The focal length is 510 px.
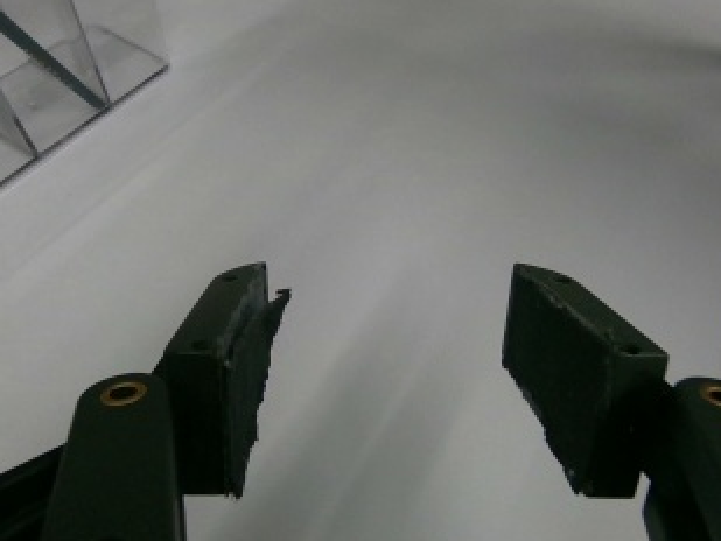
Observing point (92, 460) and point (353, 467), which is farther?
point (353, 467)

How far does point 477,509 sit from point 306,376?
7.0cm

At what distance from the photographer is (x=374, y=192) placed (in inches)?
8.95

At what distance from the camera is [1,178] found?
0.668 feet

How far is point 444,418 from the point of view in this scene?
0.176m

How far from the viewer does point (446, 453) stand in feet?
0.555

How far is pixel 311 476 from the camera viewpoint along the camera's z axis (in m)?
0.160

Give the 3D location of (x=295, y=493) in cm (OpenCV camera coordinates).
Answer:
(-2.0, 7.0, 15.7)

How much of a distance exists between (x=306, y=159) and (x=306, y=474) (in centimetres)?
13.7

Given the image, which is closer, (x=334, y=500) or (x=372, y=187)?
(x=334, y=500)

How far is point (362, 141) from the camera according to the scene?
9.57 inches

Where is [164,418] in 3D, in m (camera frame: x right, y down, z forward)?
(-0.025, 0.019, 0.063)

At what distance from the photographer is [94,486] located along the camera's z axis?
52mm

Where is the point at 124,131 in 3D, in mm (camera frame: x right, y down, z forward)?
(-109, -64, 230)

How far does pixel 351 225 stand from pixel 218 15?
16.3 cm

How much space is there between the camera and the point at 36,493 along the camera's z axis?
0.062 metres

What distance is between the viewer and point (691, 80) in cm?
30.1

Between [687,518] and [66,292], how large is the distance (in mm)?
194

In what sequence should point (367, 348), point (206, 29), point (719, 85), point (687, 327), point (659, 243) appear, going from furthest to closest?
point (719, 85)
point (206, 29)
point (659, 243)
point (687, 327)
point (367, 348)

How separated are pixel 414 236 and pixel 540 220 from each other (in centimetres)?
6.0

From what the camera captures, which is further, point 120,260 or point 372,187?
point 372,187

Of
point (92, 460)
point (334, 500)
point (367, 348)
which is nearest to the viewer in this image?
point (92, 460)

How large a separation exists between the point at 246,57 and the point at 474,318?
182 millimetres
